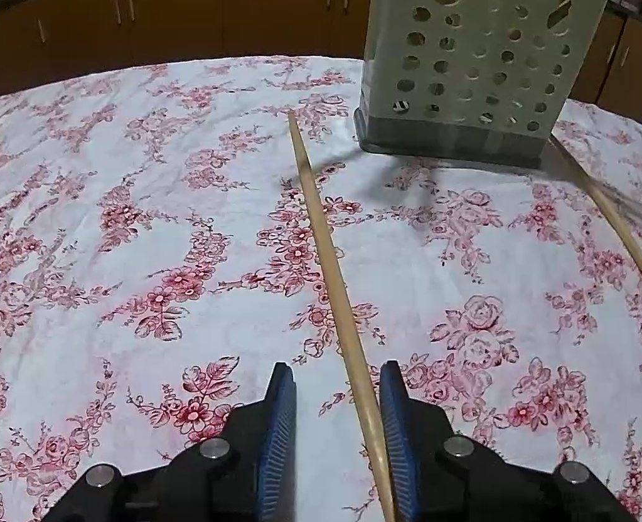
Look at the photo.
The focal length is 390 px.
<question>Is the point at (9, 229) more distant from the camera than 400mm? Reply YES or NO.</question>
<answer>NO</answer>
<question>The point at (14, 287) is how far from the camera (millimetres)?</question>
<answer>146mm</answer>
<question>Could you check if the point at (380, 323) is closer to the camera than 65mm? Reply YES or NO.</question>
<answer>NO</answer>
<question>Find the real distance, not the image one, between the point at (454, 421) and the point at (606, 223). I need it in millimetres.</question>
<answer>180mm</answer>
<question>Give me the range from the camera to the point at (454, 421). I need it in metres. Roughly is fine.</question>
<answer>0.12m</answer>
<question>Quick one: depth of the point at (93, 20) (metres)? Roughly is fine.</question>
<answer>1.05m</answer>
